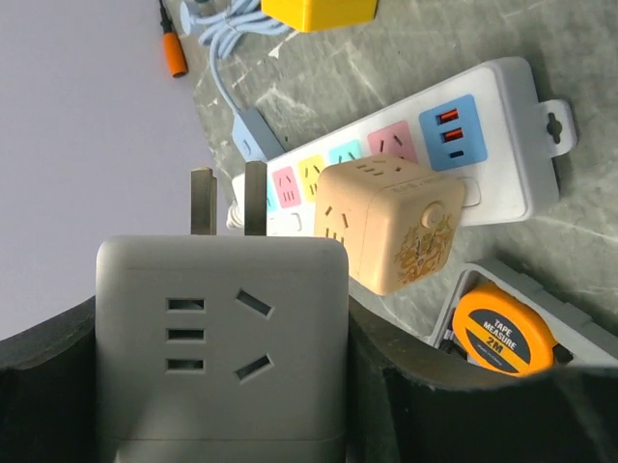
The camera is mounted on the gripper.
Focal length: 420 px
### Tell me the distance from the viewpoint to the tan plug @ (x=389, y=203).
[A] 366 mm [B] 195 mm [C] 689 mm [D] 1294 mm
[B] 195 mm

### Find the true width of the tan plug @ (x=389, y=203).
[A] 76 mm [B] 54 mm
[A] 76 mm

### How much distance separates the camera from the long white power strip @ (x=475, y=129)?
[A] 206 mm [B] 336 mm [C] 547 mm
[A] 206 mm

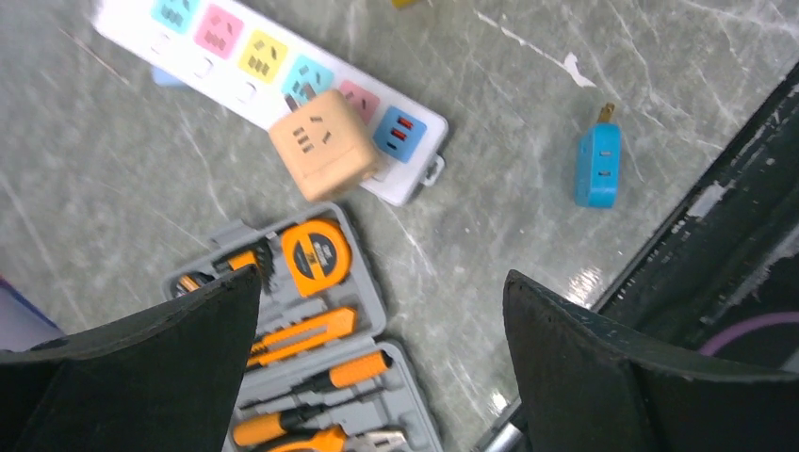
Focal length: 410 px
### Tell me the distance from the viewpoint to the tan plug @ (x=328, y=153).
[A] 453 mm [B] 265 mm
[B] 265 mm

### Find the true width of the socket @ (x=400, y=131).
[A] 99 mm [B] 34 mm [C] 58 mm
[B] 34 mm

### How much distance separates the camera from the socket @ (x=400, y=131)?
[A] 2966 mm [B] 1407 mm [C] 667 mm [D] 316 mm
[D] 316 mm

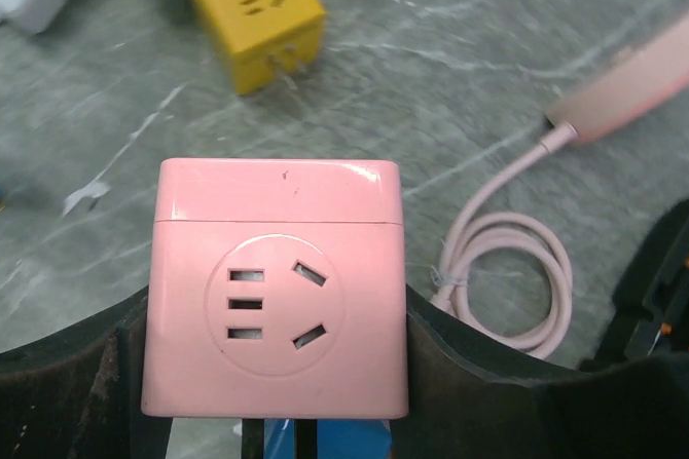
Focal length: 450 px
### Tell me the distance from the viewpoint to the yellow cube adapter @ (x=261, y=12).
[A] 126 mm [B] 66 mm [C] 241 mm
[C] 241 mm

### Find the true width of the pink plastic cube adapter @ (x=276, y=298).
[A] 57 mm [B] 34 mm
[A] 57 mm

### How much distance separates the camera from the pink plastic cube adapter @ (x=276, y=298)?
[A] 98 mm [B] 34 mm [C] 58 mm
[A] 98 mm

